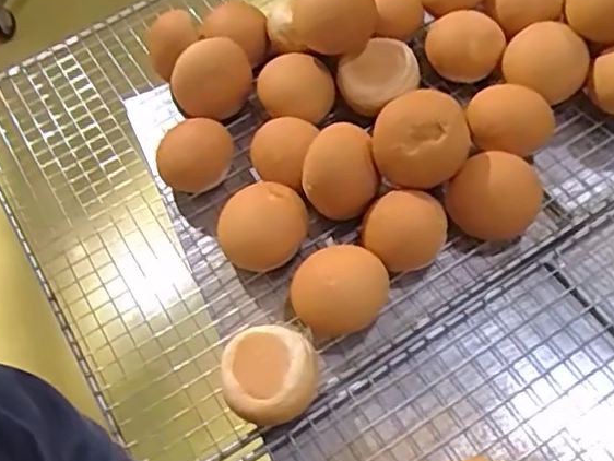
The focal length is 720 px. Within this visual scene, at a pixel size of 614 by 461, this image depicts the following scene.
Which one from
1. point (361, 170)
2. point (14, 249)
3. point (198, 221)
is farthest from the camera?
point (14, 249)

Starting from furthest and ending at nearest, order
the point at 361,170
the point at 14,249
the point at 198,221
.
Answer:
1. the point at 14,249
2. the point at 198,221
3. the point at 361,170

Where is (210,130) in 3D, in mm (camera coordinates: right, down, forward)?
(-94, -97, 693)

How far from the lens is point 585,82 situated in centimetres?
70.0

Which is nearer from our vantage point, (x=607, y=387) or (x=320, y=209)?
(x=607, y=387)

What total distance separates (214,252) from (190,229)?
0.037 m

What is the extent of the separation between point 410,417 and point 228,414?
0.478ft

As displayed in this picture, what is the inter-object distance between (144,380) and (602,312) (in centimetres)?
38.6

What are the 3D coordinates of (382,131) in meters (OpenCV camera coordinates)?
(0.064, -0.084, 0.615)

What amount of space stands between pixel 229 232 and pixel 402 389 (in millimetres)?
209

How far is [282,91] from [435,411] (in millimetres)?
348

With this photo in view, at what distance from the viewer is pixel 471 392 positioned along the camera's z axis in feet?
1.924

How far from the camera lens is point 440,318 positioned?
0.619m

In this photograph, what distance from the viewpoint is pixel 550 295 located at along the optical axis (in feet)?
2.036

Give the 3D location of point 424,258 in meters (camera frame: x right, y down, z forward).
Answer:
(0.102, 0.024, 0.633)

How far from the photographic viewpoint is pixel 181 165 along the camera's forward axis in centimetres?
69.2

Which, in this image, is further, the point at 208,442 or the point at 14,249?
the point at 14,249

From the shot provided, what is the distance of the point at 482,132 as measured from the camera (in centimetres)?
66.0

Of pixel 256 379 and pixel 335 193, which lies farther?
pixel 335 193

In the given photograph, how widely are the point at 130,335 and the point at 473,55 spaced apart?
42.1cm

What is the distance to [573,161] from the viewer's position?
0.692 meters

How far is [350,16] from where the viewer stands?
0.688 m

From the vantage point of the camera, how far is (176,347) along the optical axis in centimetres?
62.2
